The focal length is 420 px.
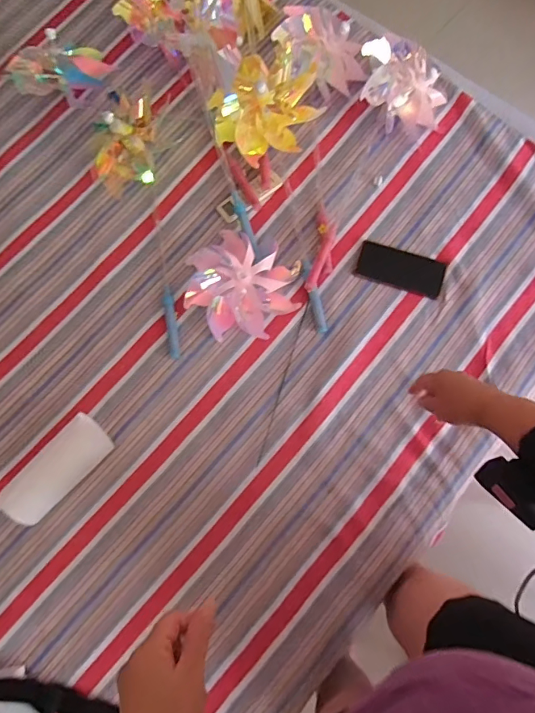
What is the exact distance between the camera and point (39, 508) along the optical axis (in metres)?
0.694

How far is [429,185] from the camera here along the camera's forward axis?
83.3 cm

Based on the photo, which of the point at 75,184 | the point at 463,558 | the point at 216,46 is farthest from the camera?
the point at 463,558

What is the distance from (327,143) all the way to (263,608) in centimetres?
85.7

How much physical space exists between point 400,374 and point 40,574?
0.702 metres

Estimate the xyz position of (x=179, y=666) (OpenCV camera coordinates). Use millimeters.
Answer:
(-68, 242, 330)

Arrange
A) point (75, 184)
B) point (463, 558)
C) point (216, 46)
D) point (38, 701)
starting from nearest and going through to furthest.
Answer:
1. point (38, 701)
2. point (216, 46)
3. point (75, 184)
4. point (463, 558)

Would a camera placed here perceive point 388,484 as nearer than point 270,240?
Yes

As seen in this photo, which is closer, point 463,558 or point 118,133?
point 118,133

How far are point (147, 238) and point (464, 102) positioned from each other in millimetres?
692

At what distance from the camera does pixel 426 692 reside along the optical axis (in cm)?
30.6

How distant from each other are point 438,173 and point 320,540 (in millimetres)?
721

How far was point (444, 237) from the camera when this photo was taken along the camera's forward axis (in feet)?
2.680

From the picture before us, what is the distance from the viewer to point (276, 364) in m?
0.766

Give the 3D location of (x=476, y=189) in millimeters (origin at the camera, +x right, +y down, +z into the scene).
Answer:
(409, -326, 827)

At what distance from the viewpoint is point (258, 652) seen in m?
0.658

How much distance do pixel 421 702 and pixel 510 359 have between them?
0.614 meters

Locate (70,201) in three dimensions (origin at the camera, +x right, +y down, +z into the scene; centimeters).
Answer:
(-39.8, -31.2, 85.4)

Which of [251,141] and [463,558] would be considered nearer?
[251,141]

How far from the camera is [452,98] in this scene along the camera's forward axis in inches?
34.06

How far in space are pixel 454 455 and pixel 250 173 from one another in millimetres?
652

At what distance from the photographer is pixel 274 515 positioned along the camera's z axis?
0.710 m

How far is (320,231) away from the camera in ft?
2.624
